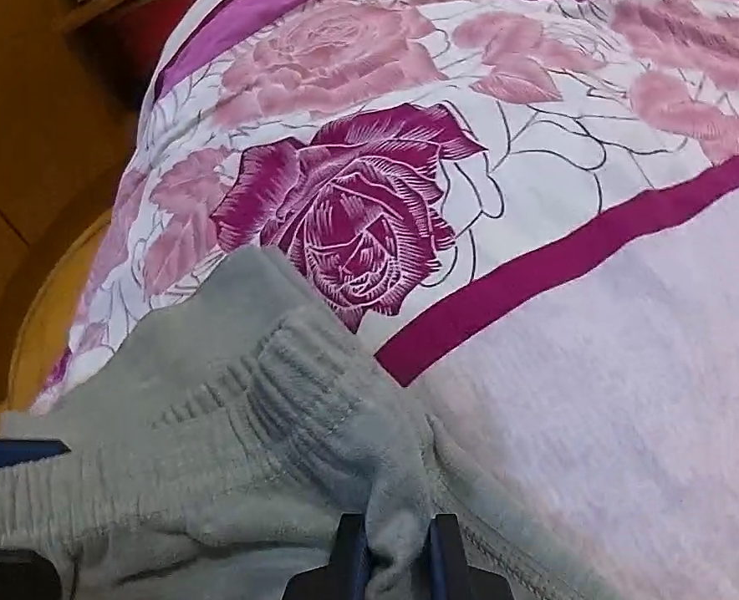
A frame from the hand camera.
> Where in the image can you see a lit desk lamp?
I can't find the lit desk lamp in this picture.
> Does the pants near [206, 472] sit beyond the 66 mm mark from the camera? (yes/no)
Yes
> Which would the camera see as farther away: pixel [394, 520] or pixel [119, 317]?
Pixel [119, 317]
